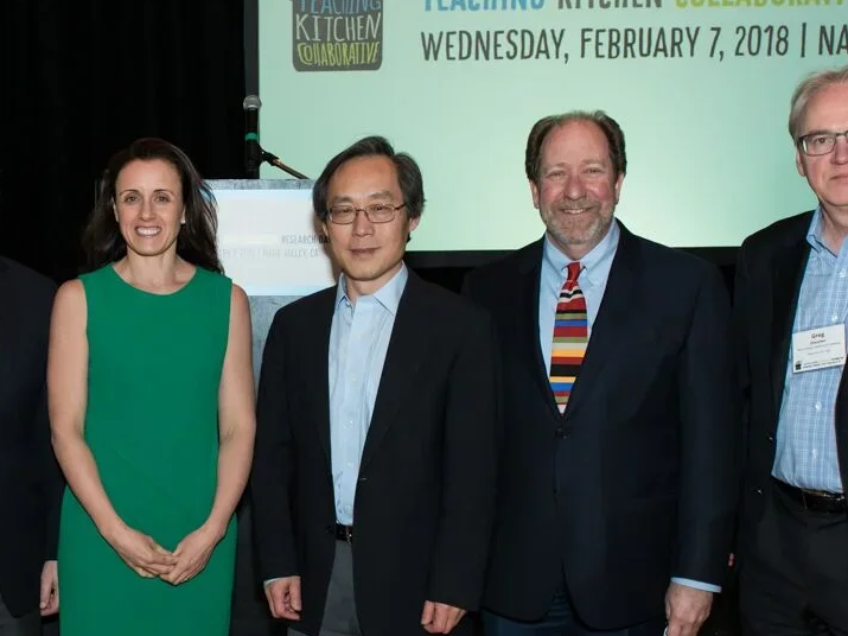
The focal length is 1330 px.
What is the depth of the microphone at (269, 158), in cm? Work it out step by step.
Opposite edges: (247, 94), (299, 180)
True size parallel to the image plane ≈ 28.2 cm
Size in the image = √((299 - 247)² + (180 - 94)²) = 100 px
Distance = focal length × true size / size in the image = 1330 × 28.2 / 100 = 375.1 cm
